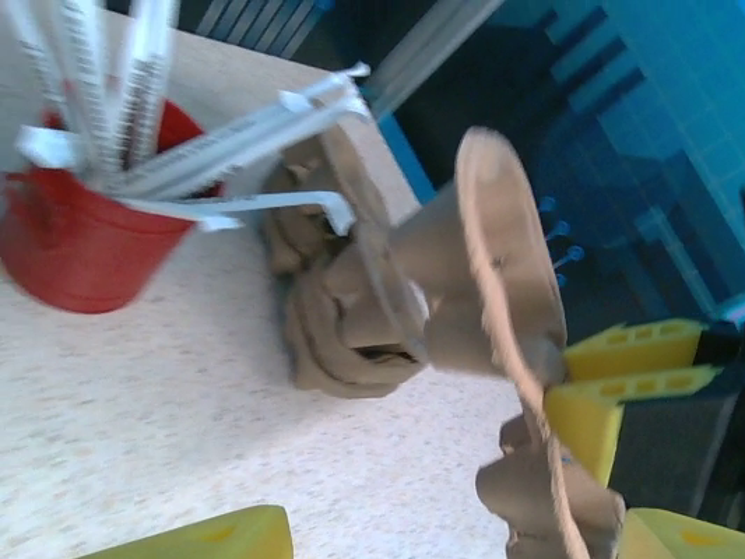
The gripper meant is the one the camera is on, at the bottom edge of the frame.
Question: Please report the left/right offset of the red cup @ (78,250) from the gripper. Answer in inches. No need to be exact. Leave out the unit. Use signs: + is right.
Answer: -8

